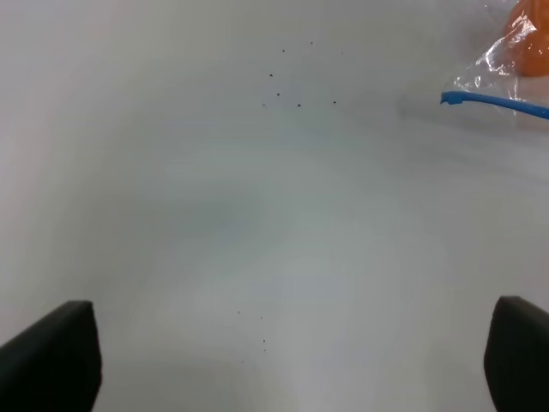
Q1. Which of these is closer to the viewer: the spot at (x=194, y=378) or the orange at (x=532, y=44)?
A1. the spot at (x=194, y=378)

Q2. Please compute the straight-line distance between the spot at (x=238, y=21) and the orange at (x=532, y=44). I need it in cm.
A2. about 26.9 cm

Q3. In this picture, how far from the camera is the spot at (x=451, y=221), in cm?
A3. about 42.3 cm

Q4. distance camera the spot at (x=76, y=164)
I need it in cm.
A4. about 43.1 cm

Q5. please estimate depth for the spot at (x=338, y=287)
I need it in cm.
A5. about 39.7 cm

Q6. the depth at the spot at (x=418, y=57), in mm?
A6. about 486 mm

